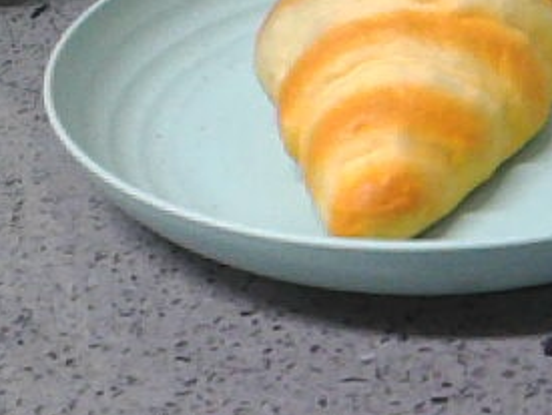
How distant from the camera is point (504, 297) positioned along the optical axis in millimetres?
212

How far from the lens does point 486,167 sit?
23.6 centimetres

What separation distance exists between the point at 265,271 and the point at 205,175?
0.056 meters

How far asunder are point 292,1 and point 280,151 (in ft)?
0.128

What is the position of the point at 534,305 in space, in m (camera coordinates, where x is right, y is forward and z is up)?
(0.056, 0.208, -0.021)

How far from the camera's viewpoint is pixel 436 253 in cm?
18.6

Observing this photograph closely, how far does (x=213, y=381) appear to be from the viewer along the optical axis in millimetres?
199

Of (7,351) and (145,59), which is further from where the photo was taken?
(145,59)

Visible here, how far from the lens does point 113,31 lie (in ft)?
0.991

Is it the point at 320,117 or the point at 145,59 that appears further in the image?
the point at 145,59

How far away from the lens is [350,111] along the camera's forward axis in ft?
0.748

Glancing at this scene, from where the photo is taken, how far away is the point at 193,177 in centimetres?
26.2

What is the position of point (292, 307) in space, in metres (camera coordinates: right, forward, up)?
(0.003, 0.217, -0.022)

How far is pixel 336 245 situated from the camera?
0.192 metres

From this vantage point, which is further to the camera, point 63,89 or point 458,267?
point 63,89

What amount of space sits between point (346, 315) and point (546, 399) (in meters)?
0.049

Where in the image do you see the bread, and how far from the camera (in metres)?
(410, 65), 0.231 metres

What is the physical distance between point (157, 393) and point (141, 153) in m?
0.090
